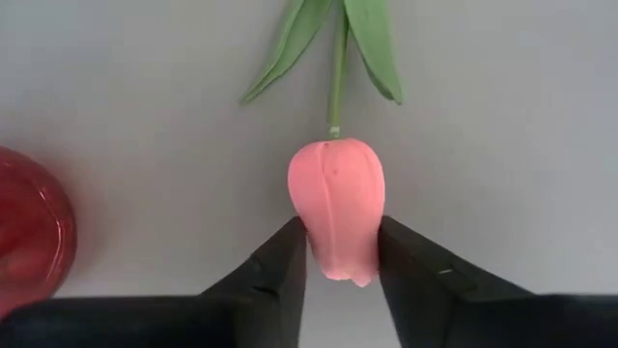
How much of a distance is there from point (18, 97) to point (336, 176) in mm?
121

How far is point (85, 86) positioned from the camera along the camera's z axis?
0.373 feet

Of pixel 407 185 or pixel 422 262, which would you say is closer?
pixel 422 262

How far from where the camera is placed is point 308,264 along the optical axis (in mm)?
115

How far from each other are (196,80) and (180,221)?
0.052m

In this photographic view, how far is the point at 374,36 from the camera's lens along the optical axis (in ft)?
0.357

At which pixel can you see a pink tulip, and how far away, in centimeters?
(337, 207), 8.9 centimeters

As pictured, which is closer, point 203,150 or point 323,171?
point 323,171

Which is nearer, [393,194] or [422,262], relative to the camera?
[422,262]

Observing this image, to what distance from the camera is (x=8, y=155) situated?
108mm

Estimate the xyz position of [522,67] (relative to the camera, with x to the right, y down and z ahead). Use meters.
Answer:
(0.078, -0.040, 0.114)

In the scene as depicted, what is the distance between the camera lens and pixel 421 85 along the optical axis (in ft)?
0.373

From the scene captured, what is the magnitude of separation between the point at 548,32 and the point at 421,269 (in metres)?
0.105

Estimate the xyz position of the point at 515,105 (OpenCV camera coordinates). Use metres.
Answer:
(0.075, -0.025, 0.114)

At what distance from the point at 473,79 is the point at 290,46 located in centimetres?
6.8

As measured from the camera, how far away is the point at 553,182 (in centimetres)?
11.5

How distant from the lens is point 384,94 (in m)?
0.109

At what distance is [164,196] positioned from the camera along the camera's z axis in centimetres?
11.5
